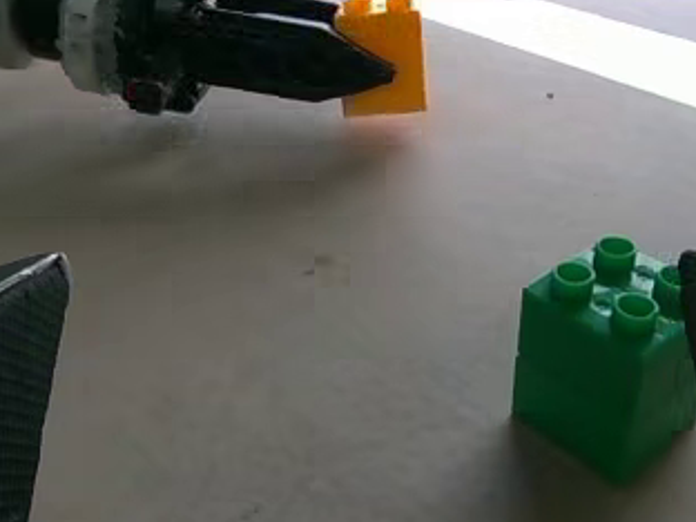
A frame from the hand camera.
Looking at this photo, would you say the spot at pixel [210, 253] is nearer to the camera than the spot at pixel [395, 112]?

yes

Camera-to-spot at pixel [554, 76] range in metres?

Estimated at 0.362 meters.

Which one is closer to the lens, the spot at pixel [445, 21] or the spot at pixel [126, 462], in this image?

Closer: the spot at pixel [126, 462]

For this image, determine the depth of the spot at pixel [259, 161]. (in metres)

0.317 meters from the camera.

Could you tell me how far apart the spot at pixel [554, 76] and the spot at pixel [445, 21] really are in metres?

0.081 meters or so.

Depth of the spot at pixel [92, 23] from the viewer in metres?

0.305 meters from the camera.

